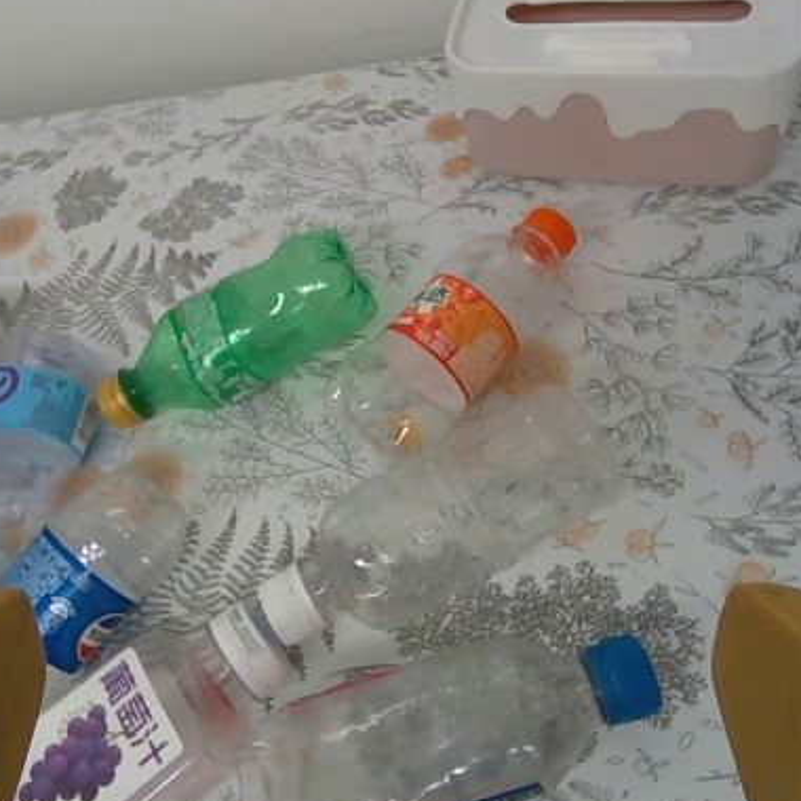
If this photo were rotated 90 degrees counterclockwise, would the blue cap at [620, 673] end up above or below the green bottle at [237, 336]?

above

Scanning the picture right to left like Arabic text, which would you reach first, the blue cap at [620, 673] or the green bottle at [237, 336]?

the blue cap

Which would hide a larger part of the camera image when carried close to the lens, the blue cap at [620, 673] or the green bottle at [237, 336]?

the green bottle

Someone mistakenly called the bigger of these two the smaller one. Which did they call smaller, the blue cap at [620, 673] or the box at [612, 57]?

the box

